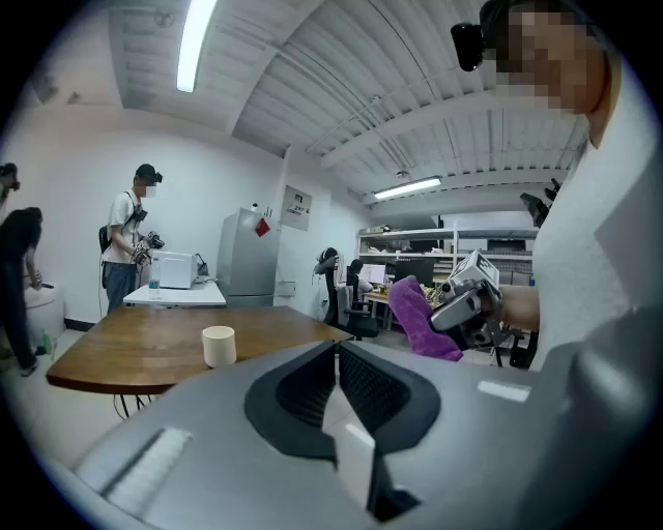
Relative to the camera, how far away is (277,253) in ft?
5.89

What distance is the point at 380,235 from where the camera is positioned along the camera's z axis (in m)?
3.35

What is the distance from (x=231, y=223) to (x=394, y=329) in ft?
10.22

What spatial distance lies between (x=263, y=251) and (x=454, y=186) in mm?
3656

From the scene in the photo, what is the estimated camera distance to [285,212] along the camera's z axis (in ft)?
7.30

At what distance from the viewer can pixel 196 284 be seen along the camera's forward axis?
1.18 metres

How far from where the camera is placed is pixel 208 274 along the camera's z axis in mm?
1638

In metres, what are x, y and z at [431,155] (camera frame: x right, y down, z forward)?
(1.665, -1.866, 2.119)

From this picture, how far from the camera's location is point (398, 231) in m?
3.10

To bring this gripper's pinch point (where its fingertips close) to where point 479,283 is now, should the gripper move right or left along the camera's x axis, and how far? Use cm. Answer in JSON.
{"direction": "right", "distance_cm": 22.8}

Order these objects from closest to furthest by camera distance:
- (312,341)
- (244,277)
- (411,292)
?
(411,292) → (312,341) → (244,277)

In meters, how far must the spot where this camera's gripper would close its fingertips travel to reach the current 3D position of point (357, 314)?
1.47

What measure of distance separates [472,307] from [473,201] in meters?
4.00

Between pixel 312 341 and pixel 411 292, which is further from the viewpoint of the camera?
pixel 312 341

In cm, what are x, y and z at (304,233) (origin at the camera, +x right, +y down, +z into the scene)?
(-50.0, -49.5, 248.7)

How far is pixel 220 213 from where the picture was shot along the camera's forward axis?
68.18 inches

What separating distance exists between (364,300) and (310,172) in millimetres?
2344

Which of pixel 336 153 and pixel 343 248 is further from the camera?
pixel 343 248

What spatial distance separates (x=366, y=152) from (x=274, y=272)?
8.182 ft

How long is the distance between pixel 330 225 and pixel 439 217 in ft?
8.90

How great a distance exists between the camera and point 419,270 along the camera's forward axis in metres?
2.38

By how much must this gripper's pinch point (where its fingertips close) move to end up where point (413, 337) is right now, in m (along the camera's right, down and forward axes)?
(0.097, 0.046, 0.074)

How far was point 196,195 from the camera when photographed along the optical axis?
4.910 ft

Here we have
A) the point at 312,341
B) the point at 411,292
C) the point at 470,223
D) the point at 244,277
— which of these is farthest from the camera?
the point at 470,223

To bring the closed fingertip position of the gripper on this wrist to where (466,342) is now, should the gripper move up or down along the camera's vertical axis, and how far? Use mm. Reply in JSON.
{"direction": "down", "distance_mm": 73}

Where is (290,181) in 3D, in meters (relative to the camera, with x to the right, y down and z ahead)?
(-0.701, -1.306, 2.262)
